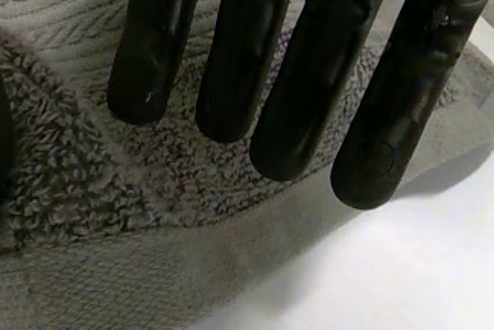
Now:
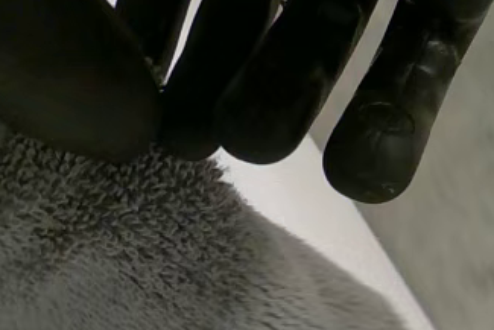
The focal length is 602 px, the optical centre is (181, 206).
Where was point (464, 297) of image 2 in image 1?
out of view
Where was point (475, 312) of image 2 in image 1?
out of view
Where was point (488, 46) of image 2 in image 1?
out of view
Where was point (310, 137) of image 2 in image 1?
out of view
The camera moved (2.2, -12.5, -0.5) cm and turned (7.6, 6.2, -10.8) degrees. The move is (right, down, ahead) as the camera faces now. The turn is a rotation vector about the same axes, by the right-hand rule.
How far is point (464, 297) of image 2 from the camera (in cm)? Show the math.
Match in image 1: out of view, so can't triangulate
Depth by eye ≈ 60.5 cm
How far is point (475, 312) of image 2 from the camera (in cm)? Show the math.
Match in image 1: out of view, so can't triangulate
Depth by eye ≈ 59.9 cm
